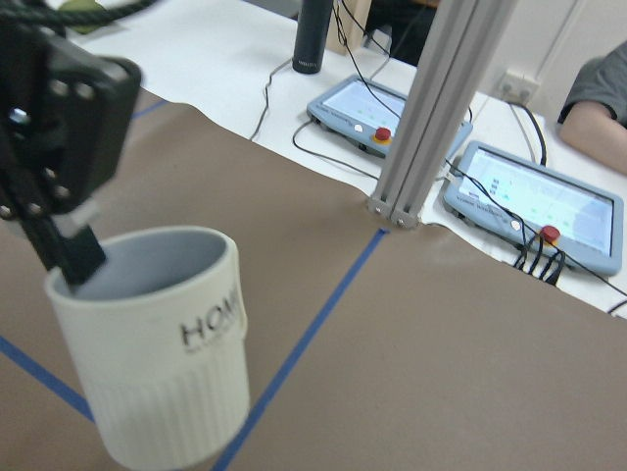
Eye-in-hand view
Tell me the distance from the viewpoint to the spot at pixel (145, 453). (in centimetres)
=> 23.1
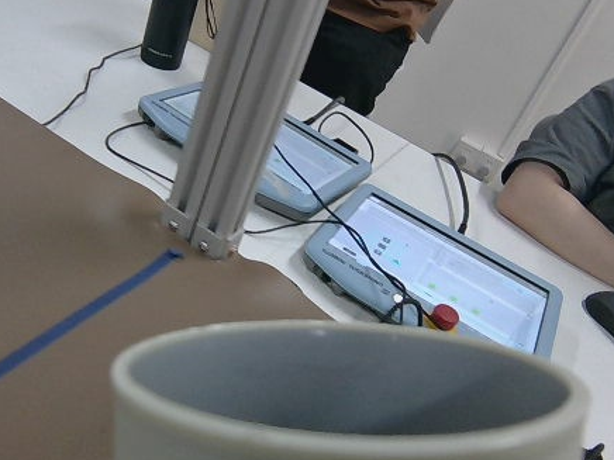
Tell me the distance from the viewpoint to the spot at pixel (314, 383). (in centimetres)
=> 16.0
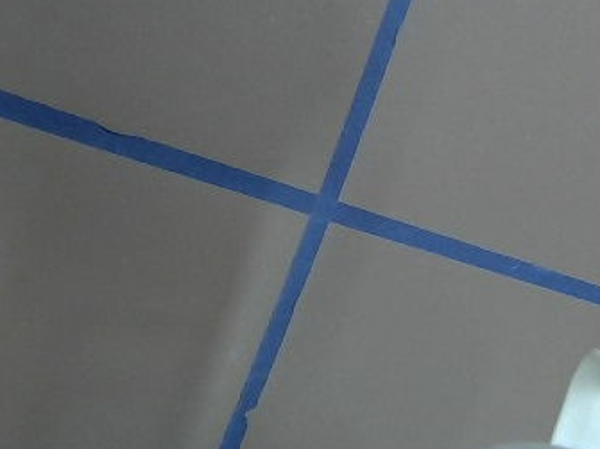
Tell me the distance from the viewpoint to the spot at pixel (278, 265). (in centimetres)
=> 37.4
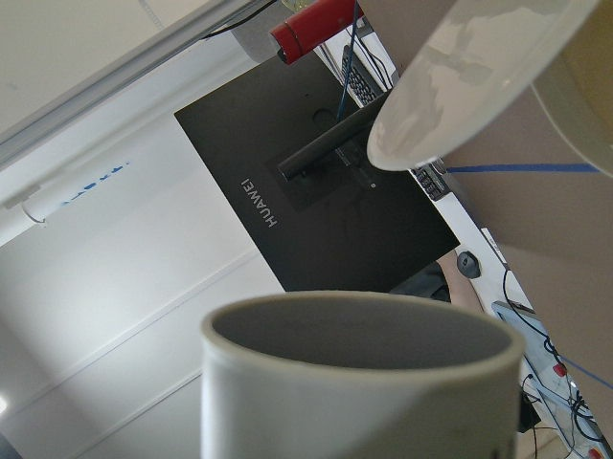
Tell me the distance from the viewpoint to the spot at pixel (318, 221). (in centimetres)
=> 81.5
